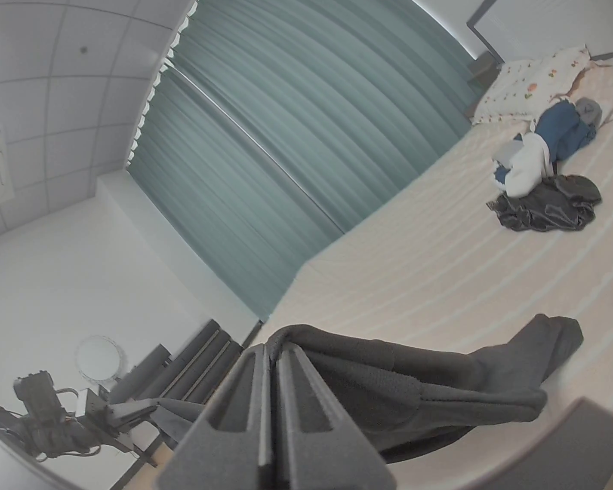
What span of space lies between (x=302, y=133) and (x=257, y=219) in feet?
3.10

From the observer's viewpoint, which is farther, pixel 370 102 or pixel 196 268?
pixel 196 268

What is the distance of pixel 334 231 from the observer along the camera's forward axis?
1.99 m

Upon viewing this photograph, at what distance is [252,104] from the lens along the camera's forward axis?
1.66m

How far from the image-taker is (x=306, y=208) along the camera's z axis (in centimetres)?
196.7

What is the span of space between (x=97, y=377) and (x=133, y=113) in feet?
9.67

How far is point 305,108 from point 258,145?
1.694ft

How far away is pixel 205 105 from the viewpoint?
1.74m

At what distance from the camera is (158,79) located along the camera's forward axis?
1.70m

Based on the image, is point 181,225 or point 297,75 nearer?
point 297,75

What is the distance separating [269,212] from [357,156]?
0.94 metres

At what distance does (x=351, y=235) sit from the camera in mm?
1464

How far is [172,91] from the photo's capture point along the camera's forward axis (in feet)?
5.71

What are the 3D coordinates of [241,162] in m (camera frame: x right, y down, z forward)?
(-0.593, -0.774, 1.932)

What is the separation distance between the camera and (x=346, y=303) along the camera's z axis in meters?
0.81

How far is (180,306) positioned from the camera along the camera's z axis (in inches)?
96.45

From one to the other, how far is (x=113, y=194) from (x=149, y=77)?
1.53 metres

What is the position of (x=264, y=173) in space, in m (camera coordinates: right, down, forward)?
(-0.371, -0.648, 1.928)

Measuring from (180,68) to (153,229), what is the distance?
191.4 cm

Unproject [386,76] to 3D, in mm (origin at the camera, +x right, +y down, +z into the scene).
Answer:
(626, -1182, 1334)

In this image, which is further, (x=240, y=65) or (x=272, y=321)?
(x=240, y=65)
